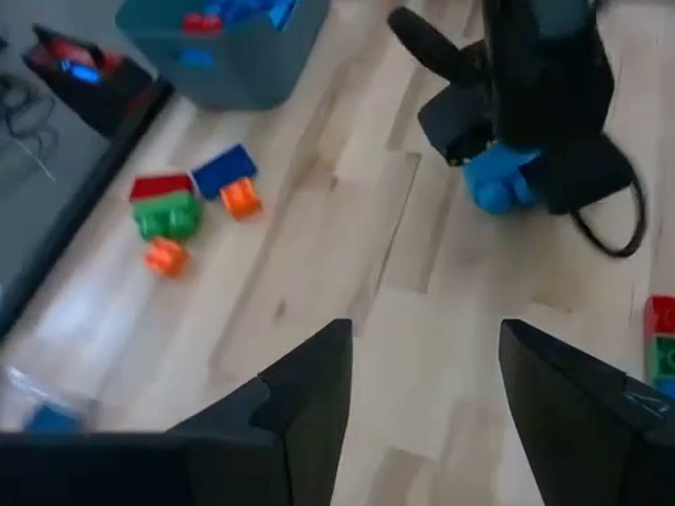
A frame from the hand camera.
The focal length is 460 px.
Does reaching the chunky green plastic brick at [674, 352] with the camera take a longer move than reaching the small orange brick at [239, 197]?
Answer: No
In the camera's view, which way would the small blue block at [499, 190] need to slide to line up with the chunky green plastic brick at [674, 352]: right or left?
Answer: Right
Which way should the small blue block at [499, 190] slide to reach the nearer side edge of the photo, right or left?
Answer: Right
If I'm facing the camera, should I look to my right or left of the small orange brick at [239, 197] to find the chunky green plastic brick at [674, 352]?
Answer: Left
When painting this scene from back to front, would the small orange brick at [239, 197] be painted before the chunky green plastic brick at [674, 352]?
Answer: Yes
